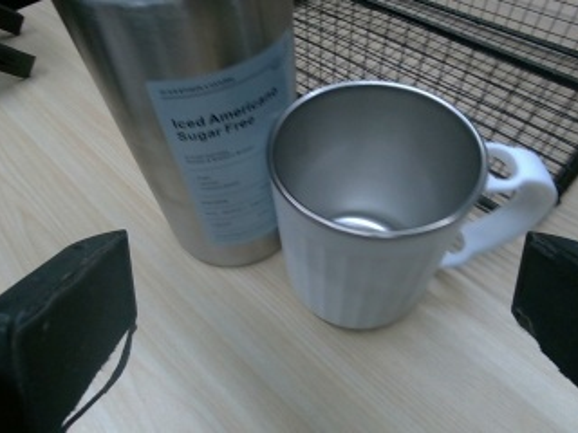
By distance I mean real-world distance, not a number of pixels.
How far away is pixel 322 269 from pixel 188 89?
8.7 cm

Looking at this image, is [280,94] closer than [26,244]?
Yes

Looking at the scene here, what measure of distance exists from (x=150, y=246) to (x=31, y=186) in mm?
119

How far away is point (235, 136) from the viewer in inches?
6.34

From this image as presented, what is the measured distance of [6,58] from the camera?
35.4cm

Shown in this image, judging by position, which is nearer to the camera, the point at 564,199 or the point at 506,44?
the point at 564,199

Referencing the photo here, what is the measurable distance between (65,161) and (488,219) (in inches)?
11.83

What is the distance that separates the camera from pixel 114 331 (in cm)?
7.7

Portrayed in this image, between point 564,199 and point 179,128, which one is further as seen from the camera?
point 564,199

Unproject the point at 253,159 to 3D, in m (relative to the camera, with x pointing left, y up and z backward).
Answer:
(0.016, 0.025, -0.176)

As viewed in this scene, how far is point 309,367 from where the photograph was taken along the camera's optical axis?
0.202 meters

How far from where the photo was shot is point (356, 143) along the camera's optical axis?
20.7 centimetres

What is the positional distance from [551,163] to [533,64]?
121mm

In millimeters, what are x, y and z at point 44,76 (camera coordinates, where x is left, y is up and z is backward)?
(240, 137, -382)

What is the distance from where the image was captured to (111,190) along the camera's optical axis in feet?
0.937

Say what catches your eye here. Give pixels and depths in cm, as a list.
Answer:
- tall steel canister (185, 109): 14.5 cm
- white steel-lined mug (376, 208): 24.2 cm

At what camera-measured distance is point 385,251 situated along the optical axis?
0.454 ft

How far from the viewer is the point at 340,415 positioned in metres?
0.188
